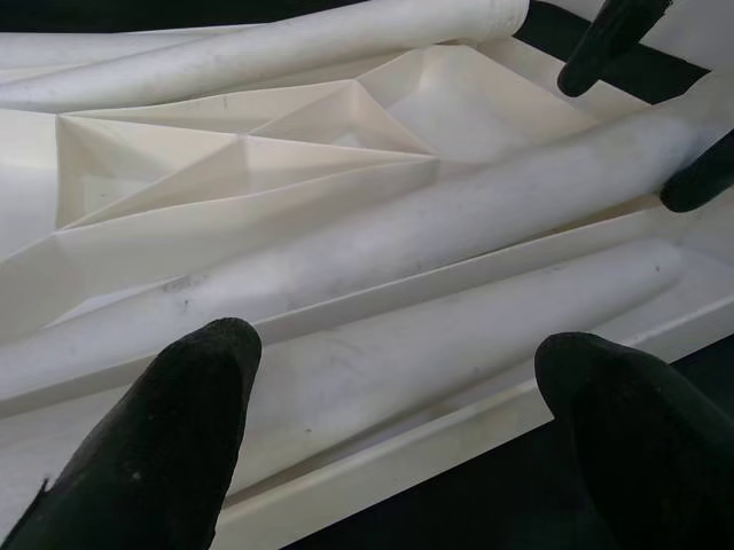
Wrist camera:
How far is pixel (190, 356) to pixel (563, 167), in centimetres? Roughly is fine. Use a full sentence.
The Euclidean distance from pixel (190, 356) to pixel (563, 167) measures 15 cm.
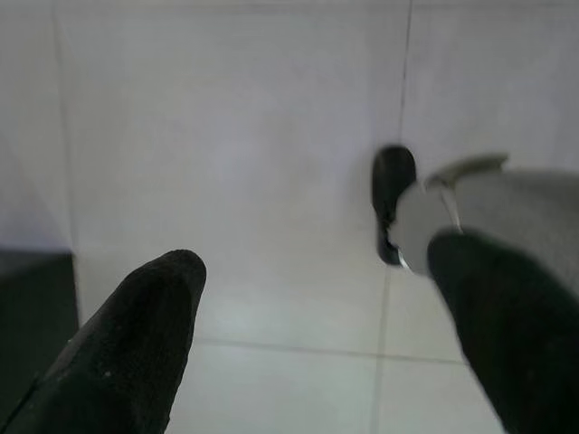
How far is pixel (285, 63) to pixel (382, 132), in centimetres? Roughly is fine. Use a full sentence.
The Euclidean distance from pixel (285, 63) to pixel (382, 132) measures 19 cm.
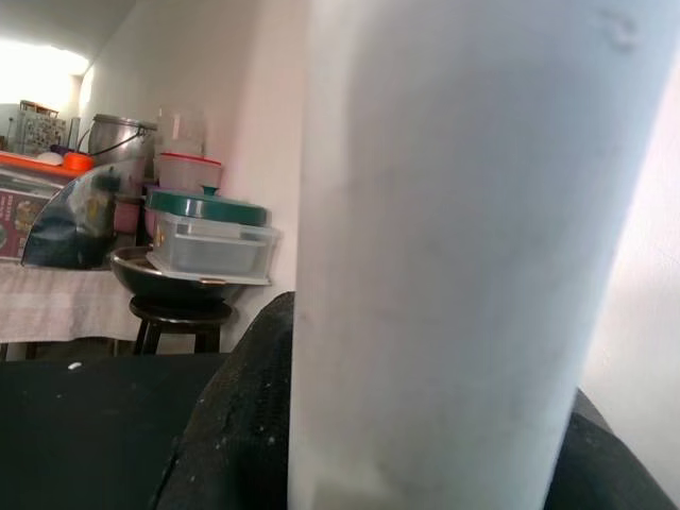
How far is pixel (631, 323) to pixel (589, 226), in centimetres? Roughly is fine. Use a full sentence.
The Euclidean distance from pixel (631, 323) to pixel (589, 226) measures 56 cm.
